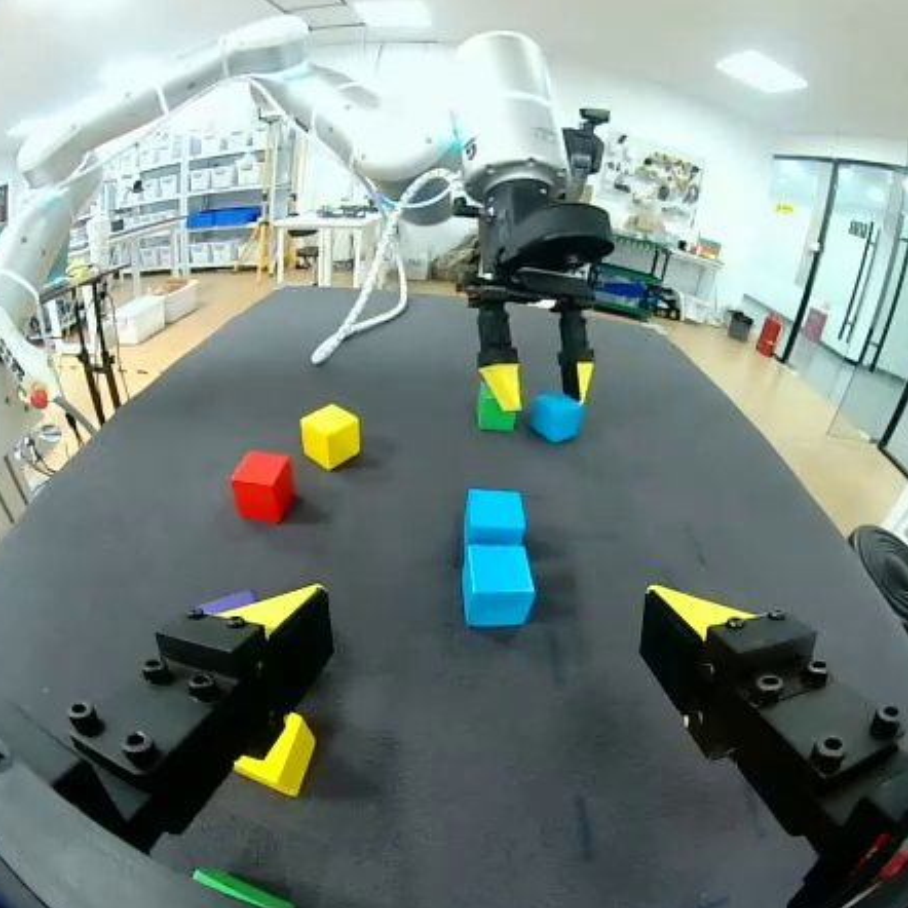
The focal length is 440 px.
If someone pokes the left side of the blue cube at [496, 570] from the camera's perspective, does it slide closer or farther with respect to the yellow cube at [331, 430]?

farther

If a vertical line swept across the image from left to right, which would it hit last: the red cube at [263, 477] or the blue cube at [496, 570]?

the blue cube

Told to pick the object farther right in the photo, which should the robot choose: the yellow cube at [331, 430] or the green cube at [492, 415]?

the green cube

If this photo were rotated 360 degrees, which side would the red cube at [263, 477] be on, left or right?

left

